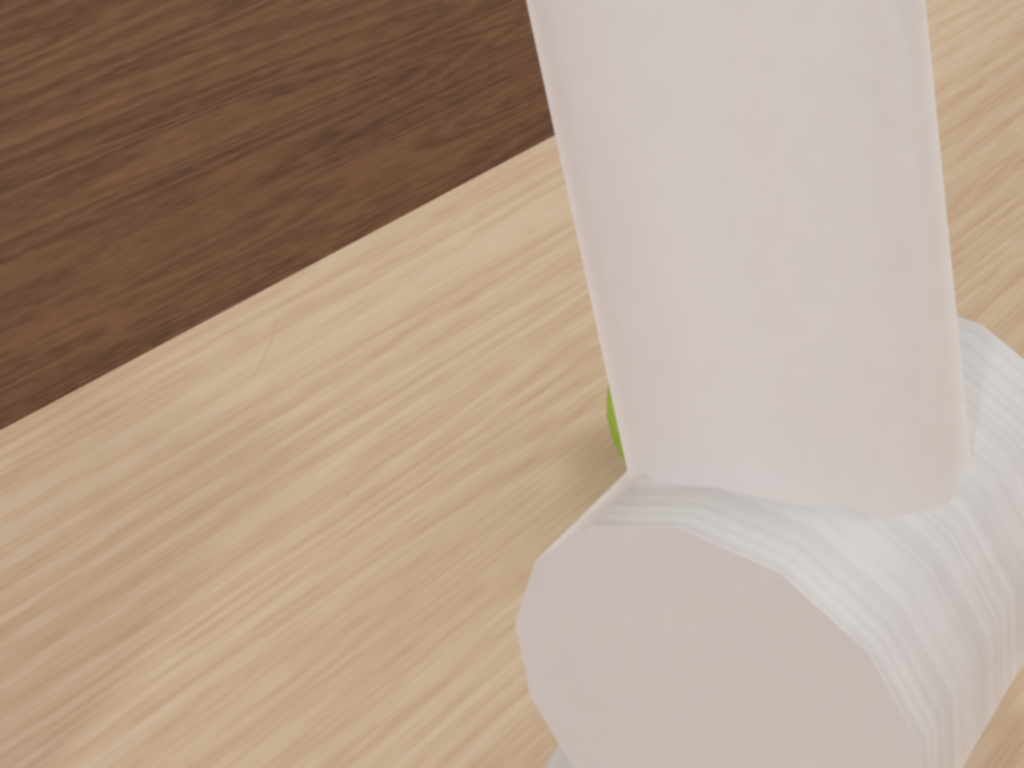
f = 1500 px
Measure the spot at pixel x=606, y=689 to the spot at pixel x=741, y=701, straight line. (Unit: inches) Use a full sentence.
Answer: Measured point to point, the spot at pixel x=606, y=689 and the spot at pixel x=741, y=701 are 1.0 inches apart.
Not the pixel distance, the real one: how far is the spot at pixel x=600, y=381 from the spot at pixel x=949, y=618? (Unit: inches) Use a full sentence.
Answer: Between the spot at pixel x=600, y=381 and the spot at pixel x=949, y=618, the distance is 10.4 inches.
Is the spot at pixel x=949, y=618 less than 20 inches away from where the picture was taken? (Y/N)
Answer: Y
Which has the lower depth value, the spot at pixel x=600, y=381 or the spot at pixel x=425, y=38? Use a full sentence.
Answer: Measured from the camera, the closer of the spot at pixel x=600, y=381 and the spot at pixel x=425, y=38 is the spot at pixel x=600, y=381.
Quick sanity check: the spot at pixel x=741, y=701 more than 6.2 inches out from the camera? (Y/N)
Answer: Y
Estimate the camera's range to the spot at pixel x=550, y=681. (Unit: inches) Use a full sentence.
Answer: The distance from the camera to the spot at pixel x=550, y=681 is 9.9 inches.
